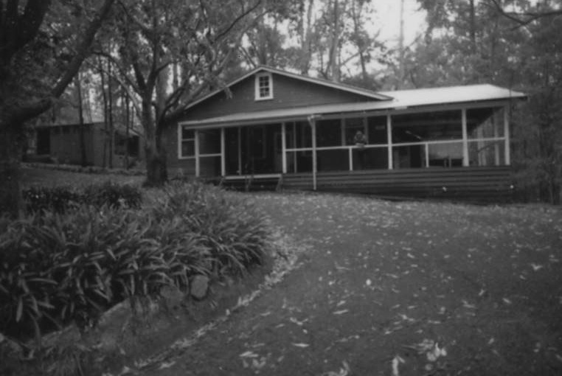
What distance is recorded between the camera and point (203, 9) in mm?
14602

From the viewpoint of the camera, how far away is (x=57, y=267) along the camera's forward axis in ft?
12.0

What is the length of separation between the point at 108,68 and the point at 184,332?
899 inches

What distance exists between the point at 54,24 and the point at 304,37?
1910cm

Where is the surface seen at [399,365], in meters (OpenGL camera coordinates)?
(1.06, -1.58, -3.58)

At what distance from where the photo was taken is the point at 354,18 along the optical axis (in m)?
31.3

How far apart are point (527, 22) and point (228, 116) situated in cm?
1216

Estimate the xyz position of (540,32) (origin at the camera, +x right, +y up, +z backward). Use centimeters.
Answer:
(804, 482, -1241)

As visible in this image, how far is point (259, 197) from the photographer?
42.5ft

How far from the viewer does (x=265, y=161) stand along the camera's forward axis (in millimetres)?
19000

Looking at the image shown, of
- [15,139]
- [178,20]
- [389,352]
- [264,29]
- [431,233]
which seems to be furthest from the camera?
[264,29]

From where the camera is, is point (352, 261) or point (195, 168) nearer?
point (352, 261)

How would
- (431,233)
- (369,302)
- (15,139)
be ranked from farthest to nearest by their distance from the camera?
1. (431,233)
2. (15,139)
3. (369,302)

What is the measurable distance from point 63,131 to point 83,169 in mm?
6984

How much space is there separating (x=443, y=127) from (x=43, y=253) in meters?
18.5

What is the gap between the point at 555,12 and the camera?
34.6ft

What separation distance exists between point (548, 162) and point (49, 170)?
2297 centimetres

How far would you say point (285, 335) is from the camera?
13.9 feet

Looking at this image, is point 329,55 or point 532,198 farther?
point 329,55

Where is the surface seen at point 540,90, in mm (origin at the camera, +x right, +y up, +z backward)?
(8084, 3039, -12477)

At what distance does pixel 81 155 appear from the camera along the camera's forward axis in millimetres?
27062

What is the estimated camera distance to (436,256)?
21.8ft

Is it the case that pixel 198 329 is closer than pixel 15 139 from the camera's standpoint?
Yes
